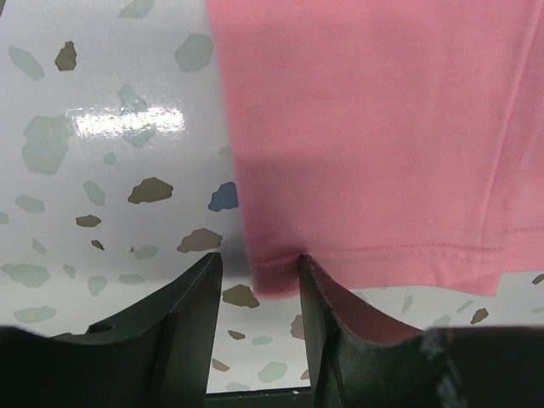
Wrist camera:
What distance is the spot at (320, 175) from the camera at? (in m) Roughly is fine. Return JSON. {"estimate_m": 0.13}
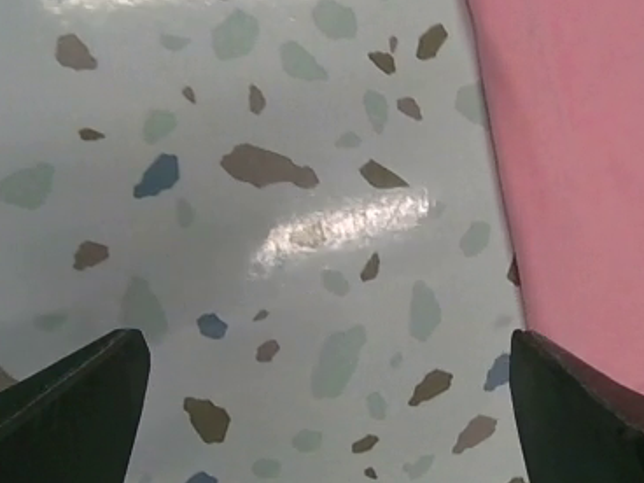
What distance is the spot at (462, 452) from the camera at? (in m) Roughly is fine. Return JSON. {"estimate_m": 0.26}
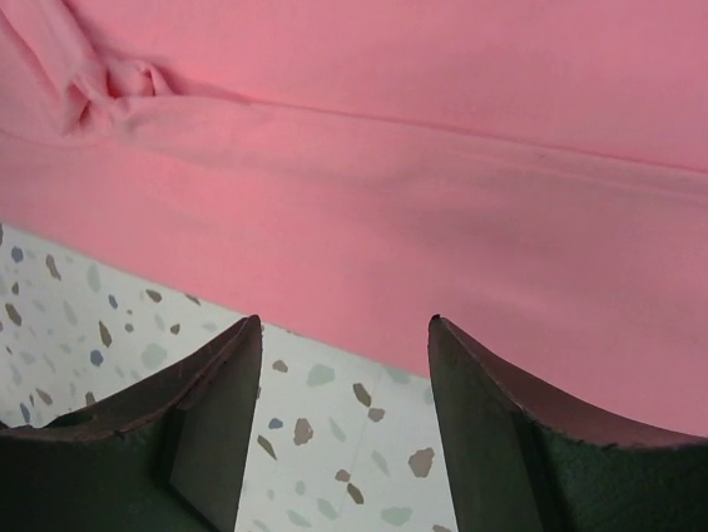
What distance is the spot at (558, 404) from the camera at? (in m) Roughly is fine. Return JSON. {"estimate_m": 0.08}
